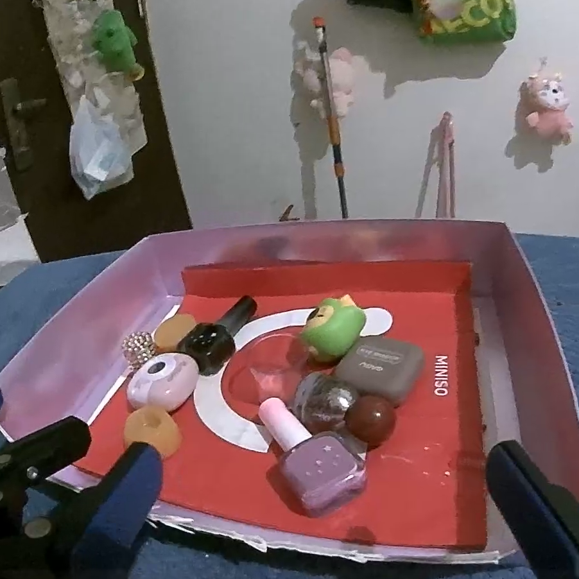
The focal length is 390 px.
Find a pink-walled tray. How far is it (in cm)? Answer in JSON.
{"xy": [546, 349], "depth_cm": 16.9}
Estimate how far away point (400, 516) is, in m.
0.171
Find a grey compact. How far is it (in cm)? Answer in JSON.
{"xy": [380, 368], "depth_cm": 23.0}
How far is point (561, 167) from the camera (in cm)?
116.5
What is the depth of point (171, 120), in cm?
133.8
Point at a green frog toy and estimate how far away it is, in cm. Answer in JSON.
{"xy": [332, 327], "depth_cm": 24.9}
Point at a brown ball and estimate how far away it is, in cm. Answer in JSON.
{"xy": [370, 418], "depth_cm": 19.9}
